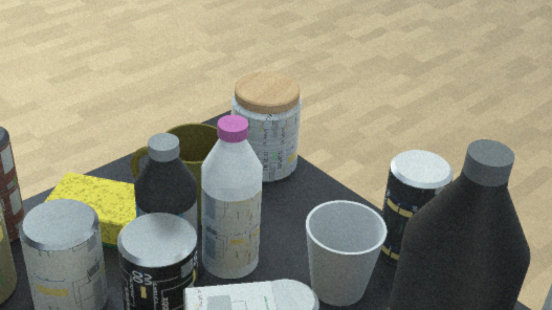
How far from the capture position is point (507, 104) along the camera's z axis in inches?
91.45

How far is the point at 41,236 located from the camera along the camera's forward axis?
2.254 ft

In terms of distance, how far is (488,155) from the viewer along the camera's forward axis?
47.8 centimetres

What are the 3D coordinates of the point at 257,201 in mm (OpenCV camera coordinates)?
(-19, 48, 763)

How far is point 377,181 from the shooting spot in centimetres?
197.1

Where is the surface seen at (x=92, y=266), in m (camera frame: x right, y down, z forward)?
(-0.176, 0.107, 0.715)

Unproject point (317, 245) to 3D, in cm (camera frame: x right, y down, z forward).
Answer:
(4.1, 8.9, 73.4)

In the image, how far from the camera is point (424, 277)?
50.7 cm

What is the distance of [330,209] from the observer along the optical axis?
78.8cm

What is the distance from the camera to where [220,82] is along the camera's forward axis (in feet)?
7.691

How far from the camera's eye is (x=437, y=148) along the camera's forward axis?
2.110m

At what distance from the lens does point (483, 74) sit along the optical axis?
2.466 meters
